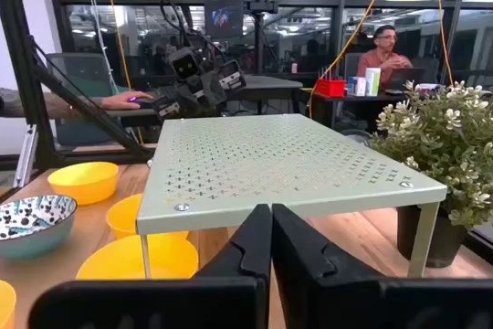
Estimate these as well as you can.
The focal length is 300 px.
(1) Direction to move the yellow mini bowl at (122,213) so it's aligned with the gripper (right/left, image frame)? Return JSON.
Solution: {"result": "right"}
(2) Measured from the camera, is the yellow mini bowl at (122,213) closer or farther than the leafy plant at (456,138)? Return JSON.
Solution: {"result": "farther"}
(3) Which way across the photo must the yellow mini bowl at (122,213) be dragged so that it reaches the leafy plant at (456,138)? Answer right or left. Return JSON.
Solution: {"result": "right"}
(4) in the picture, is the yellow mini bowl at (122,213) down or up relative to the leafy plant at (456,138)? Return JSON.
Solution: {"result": "down"}
